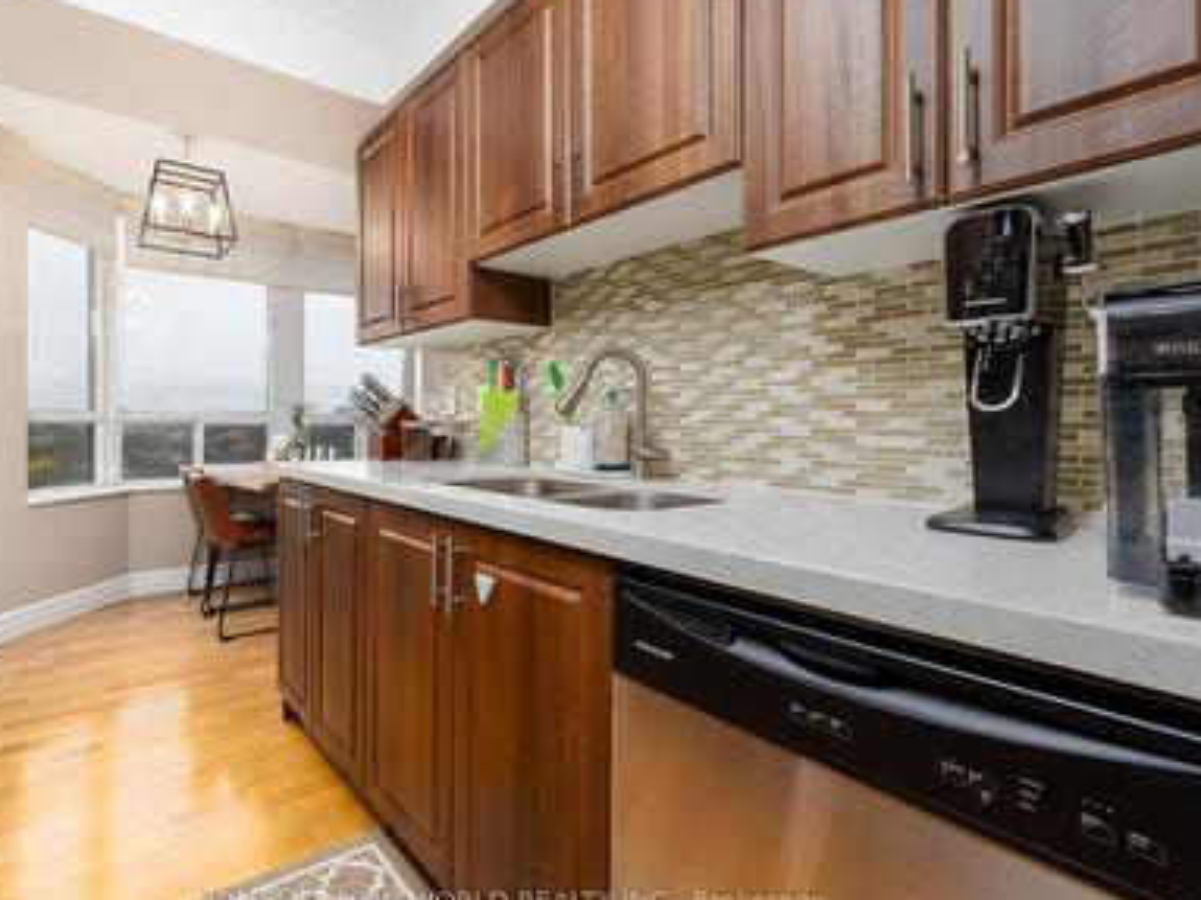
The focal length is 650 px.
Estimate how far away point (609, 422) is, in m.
1.81
